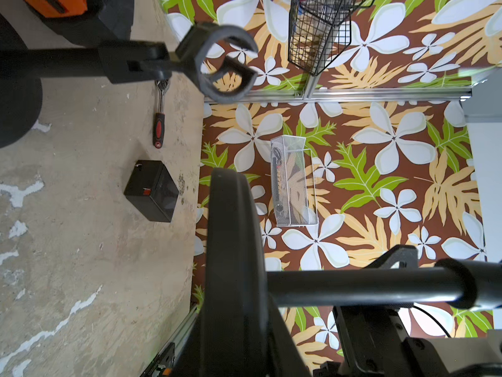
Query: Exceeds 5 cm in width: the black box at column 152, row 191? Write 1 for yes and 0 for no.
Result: 1
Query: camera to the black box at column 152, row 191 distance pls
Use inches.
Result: ~13.6 in
